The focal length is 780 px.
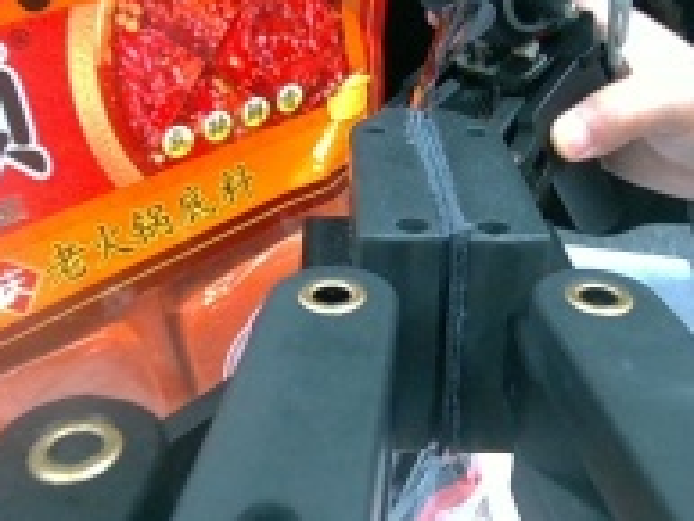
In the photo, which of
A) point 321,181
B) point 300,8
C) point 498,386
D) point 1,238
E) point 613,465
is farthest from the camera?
point 321,181

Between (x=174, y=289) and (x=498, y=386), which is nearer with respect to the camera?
(x=498, y=386)

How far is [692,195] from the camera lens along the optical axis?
36.3 cm

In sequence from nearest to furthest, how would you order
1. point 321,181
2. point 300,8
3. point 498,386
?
point 498,386 < point 300,8 < point 321,181

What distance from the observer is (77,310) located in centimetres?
19.5

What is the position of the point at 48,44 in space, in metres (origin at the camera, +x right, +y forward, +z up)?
(-0.066, 0.170, 0.048)

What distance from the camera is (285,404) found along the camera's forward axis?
66mm

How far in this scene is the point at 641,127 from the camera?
0.292 meters

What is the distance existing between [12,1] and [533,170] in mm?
197

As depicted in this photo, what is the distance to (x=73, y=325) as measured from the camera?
0.195 m

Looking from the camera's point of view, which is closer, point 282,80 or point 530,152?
point 282,80

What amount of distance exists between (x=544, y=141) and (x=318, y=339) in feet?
0.783

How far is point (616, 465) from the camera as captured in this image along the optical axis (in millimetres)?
62

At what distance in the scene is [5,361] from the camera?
18.7cm

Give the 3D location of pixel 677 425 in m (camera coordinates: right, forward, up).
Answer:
(0.026, 0.061, -0.013)

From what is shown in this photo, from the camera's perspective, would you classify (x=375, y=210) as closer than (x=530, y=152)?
Yes

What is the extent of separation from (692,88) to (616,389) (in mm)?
273

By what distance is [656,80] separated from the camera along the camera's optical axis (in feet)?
0.972

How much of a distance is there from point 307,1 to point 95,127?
0.066m

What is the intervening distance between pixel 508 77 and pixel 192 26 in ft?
0.512

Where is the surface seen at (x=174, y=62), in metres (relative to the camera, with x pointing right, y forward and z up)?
(-0.042, 0.190, 0.049)

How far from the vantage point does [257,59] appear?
0.669 ft

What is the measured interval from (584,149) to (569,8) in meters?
0.054
